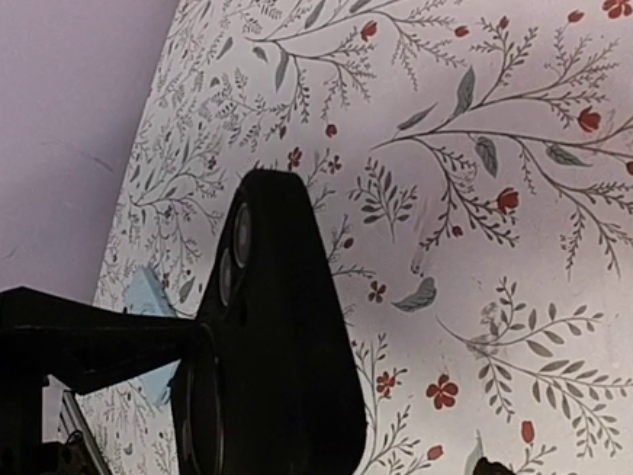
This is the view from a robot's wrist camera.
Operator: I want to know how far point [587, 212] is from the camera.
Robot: 187 mm
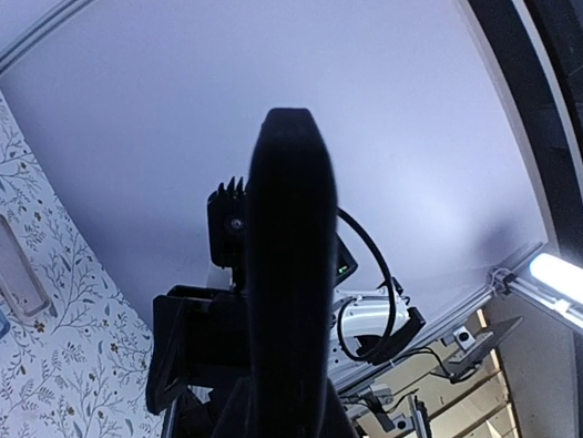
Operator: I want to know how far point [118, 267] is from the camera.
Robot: 712 mm
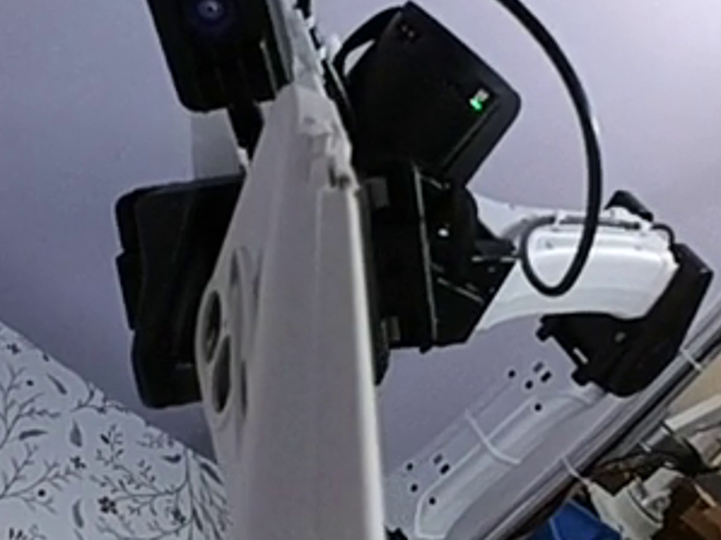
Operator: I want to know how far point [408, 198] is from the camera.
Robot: 265 mm
